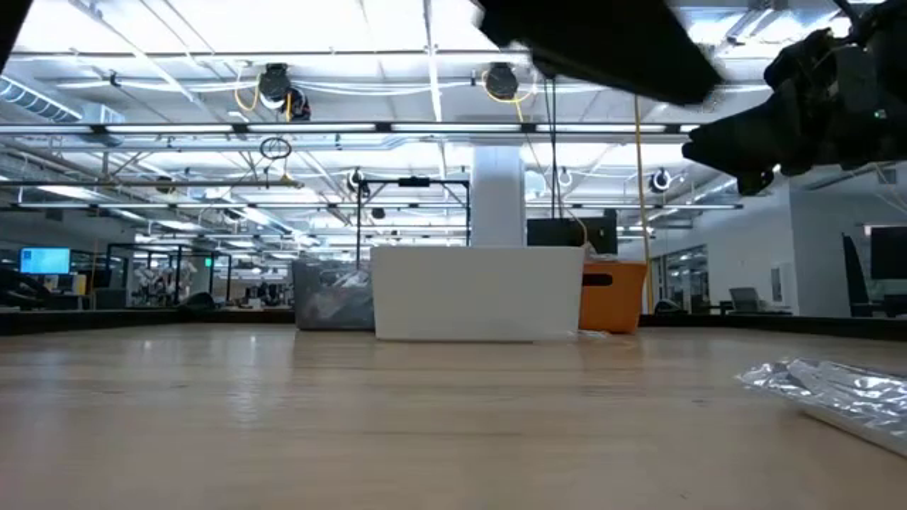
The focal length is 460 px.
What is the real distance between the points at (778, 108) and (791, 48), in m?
0.067
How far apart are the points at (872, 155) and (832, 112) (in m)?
0.060
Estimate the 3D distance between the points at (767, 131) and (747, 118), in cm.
1.9
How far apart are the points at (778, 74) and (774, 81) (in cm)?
1.0
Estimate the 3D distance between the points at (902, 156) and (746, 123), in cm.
12.6
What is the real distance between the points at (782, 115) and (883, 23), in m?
0.129
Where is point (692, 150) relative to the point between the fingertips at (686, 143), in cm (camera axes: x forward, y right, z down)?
1.1, 1.1, 0.4
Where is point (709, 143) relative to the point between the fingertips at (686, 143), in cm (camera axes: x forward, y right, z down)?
-2.1, 0.9, 0.5
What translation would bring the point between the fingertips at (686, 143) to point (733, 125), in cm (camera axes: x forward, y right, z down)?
-3.1, 2.4, -0.8
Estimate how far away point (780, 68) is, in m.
0.421
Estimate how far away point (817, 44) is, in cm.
38.0
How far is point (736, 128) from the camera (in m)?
0.388
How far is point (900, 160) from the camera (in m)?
0.385
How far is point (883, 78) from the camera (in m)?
0.398
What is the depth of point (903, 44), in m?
0.378
